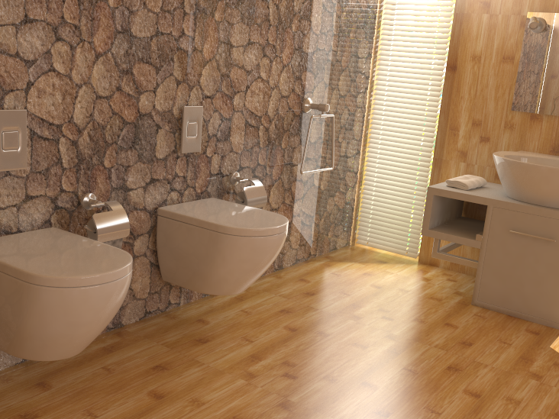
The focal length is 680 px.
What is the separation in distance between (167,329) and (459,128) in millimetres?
2104

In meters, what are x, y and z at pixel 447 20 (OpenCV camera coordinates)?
(0.97, -1.09, 3.92)

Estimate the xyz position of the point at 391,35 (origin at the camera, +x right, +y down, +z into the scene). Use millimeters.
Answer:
(673, -1048, 4108)

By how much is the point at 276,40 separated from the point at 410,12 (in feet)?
3.71

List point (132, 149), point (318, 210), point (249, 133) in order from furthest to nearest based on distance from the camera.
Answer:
point (318, 210) > point (249, 133) > point (132, 149)

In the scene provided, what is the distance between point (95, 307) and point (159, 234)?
0.87 metres

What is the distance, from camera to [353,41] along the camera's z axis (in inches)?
154

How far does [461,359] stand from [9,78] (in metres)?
2.06

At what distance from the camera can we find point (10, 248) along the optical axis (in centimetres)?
214

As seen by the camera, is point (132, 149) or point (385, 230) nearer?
point (132, 149)

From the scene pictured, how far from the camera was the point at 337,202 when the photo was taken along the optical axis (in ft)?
13.6

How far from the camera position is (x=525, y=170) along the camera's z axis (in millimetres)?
3273

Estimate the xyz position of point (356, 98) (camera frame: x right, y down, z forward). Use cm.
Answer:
(46, -67, 408)

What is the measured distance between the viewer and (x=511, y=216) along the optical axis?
335 centimetres

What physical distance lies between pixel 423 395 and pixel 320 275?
1.36 metres

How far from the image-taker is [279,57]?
11.0 feet

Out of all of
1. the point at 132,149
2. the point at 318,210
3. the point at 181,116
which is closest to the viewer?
the point at 132,149

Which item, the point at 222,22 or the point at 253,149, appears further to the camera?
the point at 253,149

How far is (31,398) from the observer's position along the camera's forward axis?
2.24 m

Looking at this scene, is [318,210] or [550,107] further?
[318,210]

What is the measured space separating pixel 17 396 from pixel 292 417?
3.04ft

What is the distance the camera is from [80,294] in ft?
6.44

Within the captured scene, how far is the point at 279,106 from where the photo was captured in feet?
11.3
